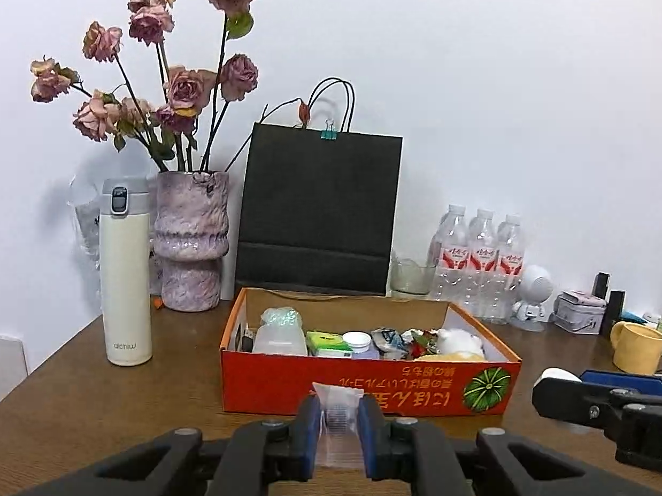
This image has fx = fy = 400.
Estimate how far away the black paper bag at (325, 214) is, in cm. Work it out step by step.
Physical span ≈ 24.7 cm
Edge pixels: (241, 206), (393, 221)
Span in the image = sqrt((393 - 241)^2 + (221 - 206)^2) = 153 px
Depth = focal length * physical span / span in the image = 400 * 24.7 / 153 = 64.6 cm
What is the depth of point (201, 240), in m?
0.62
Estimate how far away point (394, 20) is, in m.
0.63
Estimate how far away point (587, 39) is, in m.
0.65
